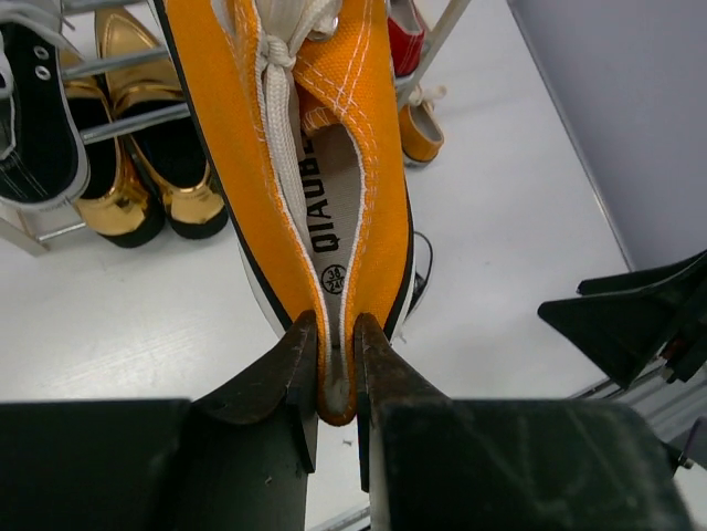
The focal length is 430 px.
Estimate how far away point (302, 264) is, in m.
0.123
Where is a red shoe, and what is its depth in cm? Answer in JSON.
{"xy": [405, 28], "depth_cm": 35.8}
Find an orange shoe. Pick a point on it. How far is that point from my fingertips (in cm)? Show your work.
Where the fingertips would meet: at (339, 319), depth ~ 14.9 cm
Orange shoe: at (281, 66), depth ~ 10.9 cm
Forward = object depth - fingertip depth = 10.9 - 14.9 = -4.0 cm
Right of the fingertips ~ -1.3 cm
Down from the fingertips ~ -6.8 cm
Straight-line distance = sqrt(forward**2 + right**2 + down**2) = sqrt((-4.0)**2 + (-1.3)**2 + (-6.8)**2) = 8.0 cm
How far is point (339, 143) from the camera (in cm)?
13.5
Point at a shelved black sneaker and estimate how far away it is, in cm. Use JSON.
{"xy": [42, 154], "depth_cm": 27.7}
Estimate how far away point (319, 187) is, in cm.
14.0
